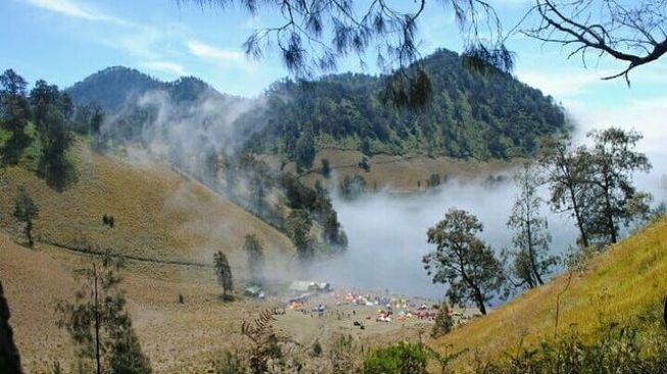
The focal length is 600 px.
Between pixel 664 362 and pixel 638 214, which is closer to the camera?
pixel 664 362

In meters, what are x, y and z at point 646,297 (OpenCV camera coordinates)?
(5.07, 1.80, 9.66)

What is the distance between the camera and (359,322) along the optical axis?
71.1 metres

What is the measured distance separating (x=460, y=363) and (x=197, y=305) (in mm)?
69681

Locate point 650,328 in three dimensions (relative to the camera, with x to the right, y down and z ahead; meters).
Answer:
(3.92, 1.75, 7.36)

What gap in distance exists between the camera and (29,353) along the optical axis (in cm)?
4150

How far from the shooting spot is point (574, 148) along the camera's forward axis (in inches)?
1302

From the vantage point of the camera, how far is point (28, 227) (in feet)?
261

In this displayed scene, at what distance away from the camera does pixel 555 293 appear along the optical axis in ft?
63.3

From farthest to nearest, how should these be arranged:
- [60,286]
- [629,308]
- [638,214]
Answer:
[60,286] → [638,214] → [629,308]

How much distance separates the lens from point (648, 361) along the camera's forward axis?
514 centimetres

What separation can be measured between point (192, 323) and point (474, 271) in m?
37.7

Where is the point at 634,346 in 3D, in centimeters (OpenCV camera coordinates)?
(264, 140, 522)

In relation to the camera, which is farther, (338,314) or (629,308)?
(338,314)

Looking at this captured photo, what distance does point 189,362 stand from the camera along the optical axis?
38.9 m

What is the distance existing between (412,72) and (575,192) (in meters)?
28.5

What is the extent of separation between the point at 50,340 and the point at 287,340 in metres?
50.2

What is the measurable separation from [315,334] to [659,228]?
159ft

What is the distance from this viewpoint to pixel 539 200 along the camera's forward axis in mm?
34594

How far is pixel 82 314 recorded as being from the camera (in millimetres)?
24875

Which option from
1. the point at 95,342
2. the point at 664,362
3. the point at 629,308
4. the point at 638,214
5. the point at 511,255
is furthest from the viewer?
the point at 511,255

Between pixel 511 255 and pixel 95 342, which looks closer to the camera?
pixel 95 342

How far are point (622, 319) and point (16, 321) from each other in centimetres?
5750
